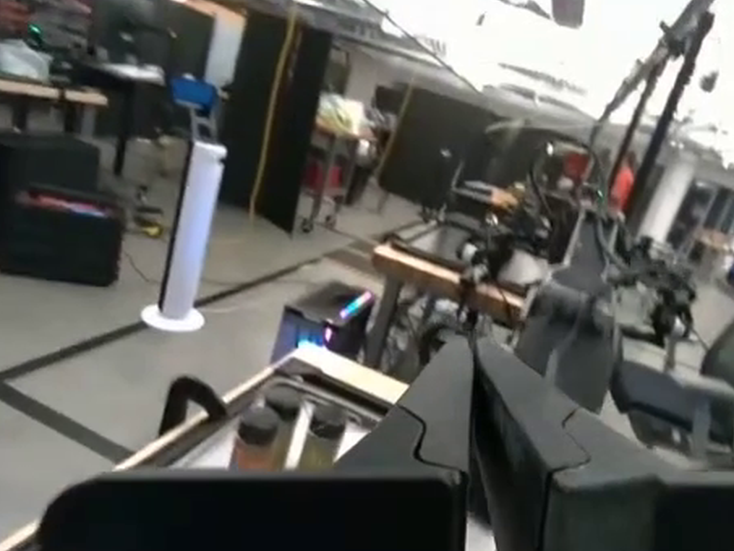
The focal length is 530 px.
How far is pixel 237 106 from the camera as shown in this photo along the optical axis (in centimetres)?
464.7

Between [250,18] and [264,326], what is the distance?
283.2 centimetres

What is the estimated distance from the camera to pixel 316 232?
5005 millimetres

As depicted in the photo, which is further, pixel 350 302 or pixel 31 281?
pixel 31 281

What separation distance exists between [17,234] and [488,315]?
89.06 inches

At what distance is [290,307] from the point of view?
6.664ft

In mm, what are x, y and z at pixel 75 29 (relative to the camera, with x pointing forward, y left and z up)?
(3628, 1887, 1602)

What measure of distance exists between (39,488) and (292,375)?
116.1cm

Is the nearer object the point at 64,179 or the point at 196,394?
the point at 196,394

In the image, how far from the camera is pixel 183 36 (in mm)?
4323

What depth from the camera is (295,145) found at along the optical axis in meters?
4.53

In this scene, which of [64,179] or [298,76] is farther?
[298,76]

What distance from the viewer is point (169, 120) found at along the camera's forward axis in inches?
177.10

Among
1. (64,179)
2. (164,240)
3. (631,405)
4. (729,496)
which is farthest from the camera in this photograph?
(164,240)

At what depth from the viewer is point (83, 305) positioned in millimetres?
2652

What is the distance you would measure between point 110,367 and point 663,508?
8.146 feet

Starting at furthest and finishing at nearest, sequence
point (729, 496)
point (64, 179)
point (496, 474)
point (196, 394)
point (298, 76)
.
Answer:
point (298, 76) > point (64, 179) > point (196, 394) > point (496, 474) > point (729, 496)

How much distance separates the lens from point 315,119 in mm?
4409

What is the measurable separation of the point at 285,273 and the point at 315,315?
1.87 m

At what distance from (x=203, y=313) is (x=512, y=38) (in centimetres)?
308.3

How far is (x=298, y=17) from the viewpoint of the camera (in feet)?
14.12

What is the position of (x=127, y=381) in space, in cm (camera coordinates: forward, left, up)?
(218.7, 94.0, -42.0)

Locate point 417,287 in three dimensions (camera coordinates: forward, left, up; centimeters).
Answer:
(186.5, -18.3, -4.3)
